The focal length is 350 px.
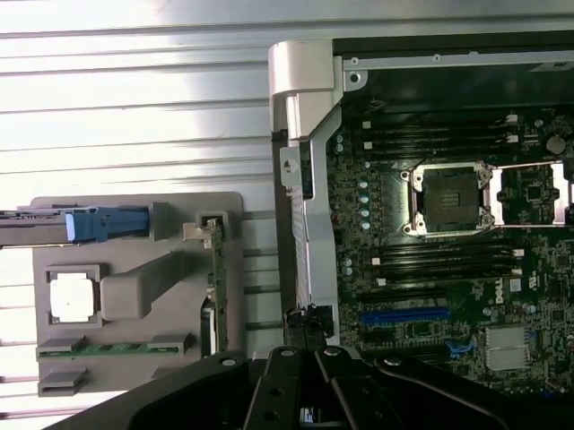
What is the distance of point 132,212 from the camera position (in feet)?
0.984

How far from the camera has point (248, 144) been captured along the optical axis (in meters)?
0.374

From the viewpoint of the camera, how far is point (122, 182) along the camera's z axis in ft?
1.220

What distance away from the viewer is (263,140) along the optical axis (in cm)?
37.4

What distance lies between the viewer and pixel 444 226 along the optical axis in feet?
1.193

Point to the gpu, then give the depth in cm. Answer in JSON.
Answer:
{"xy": [216, 287], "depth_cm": 29.3}

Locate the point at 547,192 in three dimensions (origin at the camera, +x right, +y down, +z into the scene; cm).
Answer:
(27.5, -2.8, 36.8)

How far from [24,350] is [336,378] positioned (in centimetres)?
42.0

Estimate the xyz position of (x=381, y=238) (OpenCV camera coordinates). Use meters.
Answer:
(0.098, 0.020, 0.363)

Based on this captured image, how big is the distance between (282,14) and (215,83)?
10.0 cm

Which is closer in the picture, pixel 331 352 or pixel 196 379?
pixel 196 379

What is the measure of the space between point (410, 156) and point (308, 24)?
174 mm

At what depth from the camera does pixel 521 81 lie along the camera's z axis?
0.282 m

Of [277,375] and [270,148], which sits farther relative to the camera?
[270,148]

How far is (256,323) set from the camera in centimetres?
38.1

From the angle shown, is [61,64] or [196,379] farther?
[61,64]

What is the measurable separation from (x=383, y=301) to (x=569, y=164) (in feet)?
0.806

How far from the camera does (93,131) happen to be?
369mm
